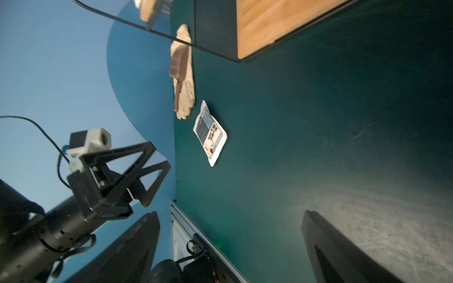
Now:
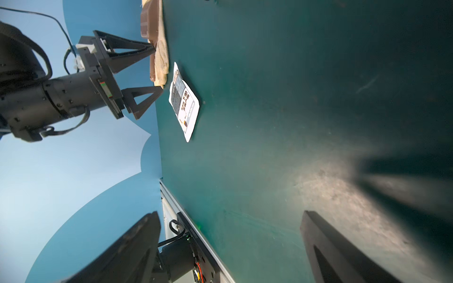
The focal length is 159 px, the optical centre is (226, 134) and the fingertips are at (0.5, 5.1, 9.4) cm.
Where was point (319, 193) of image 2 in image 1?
[331, 206]
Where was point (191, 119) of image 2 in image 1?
[218, 147]
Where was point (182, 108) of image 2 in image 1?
[209, 138]
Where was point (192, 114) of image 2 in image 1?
[219, 143]
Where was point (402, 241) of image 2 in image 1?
[389, 234]
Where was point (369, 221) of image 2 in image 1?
[367, 223]
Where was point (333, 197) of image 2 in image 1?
[342, 208]
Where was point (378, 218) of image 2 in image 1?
[372, 220]
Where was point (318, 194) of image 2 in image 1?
[331, 207]
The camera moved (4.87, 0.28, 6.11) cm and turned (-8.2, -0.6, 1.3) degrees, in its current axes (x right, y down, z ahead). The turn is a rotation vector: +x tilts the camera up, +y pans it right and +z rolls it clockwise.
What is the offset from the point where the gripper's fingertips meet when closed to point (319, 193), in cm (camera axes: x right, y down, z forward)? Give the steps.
Same point in image 1: (331, 206)
Lens distortion: small, but non-square pixels can throw off triangulation
Depth by eye ≈ 12.6 cm
Right of the camera ≈ 7.4 cm
Down from the camera ≈ 4.4 cm
Offset = (right, down, depth) − fingertips = (7.4, 4.4, 12.6) − (0.5, 5.1, 9.4) = (6.9, -0.7, 3.2) cm
If I closed now, would that point be between the fingertips? no
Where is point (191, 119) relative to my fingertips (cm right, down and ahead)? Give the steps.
Same point in image 1: (218, 147)
Lens distortion: small
With the camera's turn undone = (218, 147) rotated by (8.2, 0.6, -1.3) degrees = (220, 124)
Parallax in x = 220 − 191 = 29 px
Pixels from centre = 220 − 226 = -6 px
Depth = (focal length × move right − pixels from centre × move ahead) / parallax = (159 × 4.87 − (-6) × 6.11) / 29 = (774.33 − (-36.66)) / 29 = 810.99 / 29 = 28.0 cm
Right of the camera ≈ -6.1 cm
Down from the camera ≈ -2.5 cm
Offset = (right, down, depth) − fingertips = (-6.1, -2.5, 28.0) − (0.5, 5.1, 9.4) = (-6.6, -7.6, 18.6) cm
If I closed now, would that point be between the fingertips? no
